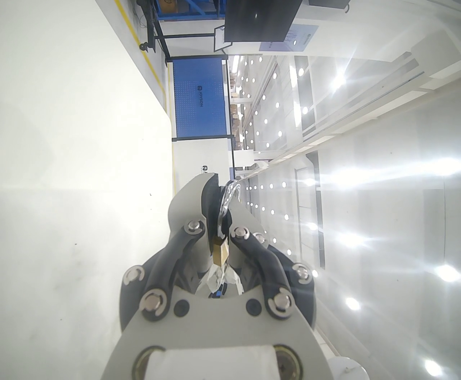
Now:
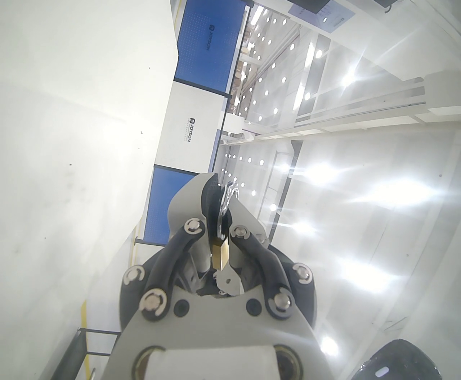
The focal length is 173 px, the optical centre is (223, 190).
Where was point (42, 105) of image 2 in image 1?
[36, 201]
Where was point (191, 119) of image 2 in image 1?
[204, 167]
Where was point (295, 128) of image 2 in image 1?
[305, 142]
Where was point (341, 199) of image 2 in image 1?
[383, 195]
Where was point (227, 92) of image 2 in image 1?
[228, 133]
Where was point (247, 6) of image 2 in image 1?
[223, 60]
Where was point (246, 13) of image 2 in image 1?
[224, 66]
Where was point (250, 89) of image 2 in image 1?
[250, 123]
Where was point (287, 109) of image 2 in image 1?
[291, 128]
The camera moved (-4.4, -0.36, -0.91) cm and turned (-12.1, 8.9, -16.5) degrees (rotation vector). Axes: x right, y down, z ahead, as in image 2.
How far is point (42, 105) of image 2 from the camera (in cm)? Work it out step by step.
In image 1: (36, 201)
Lens distortion: too large to triangulate
Depth by eye ≈ 12.2 cm
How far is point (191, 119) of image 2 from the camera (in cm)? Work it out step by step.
In image 1: (204, 167)
Lens distortion: small
Without the rotation = (204, 167) rotated by (12.1, -8.9, 16.5) degrees = (188, 118)
Shift in x = 188 - 191 = -3 px, too small to triangulate
Depth by eye ≈ 280.3 cm
